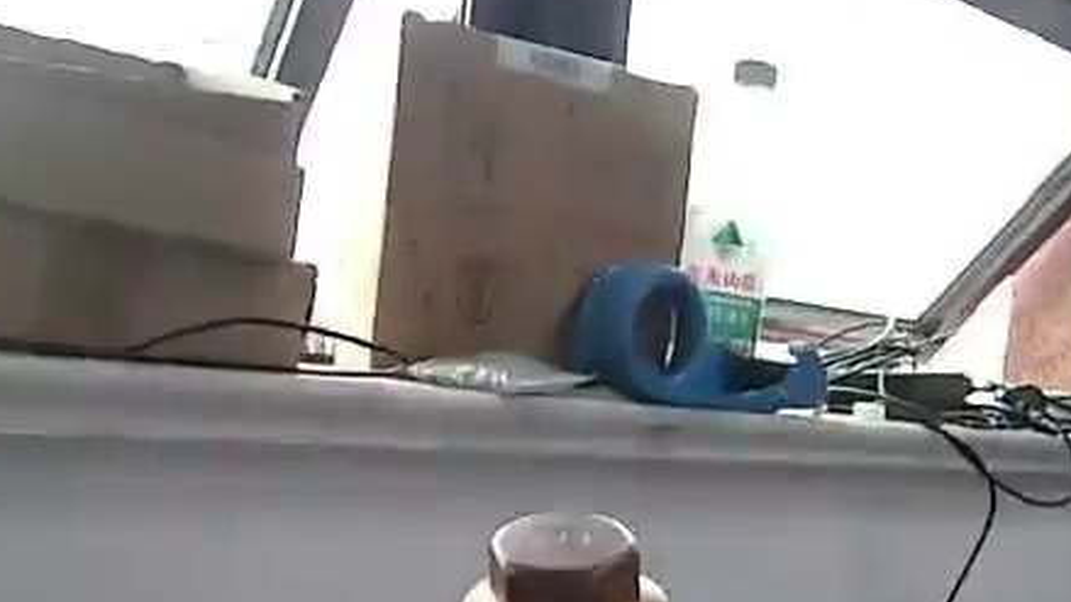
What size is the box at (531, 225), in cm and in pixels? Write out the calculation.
Physical size ≈ 16.2 cm
Edge pixels: (518, 349), (551, 53)
Apparent size = sqrt((551 - 518)^2 + (349 - 53)^2) = 298 px
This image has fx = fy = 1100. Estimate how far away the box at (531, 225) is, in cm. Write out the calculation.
Distance = focal length * physical size / apparent size = 1100 * 16.2 / 298 = 59.8 cm
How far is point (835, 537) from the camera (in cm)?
70.2
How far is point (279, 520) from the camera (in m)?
0.49
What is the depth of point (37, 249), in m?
0.44
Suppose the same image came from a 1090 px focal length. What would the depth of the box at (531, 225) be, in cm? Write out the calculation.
Distance = focal length * physical size / apparent size = 1090 * 16.2 / 298 = 59.3 cm
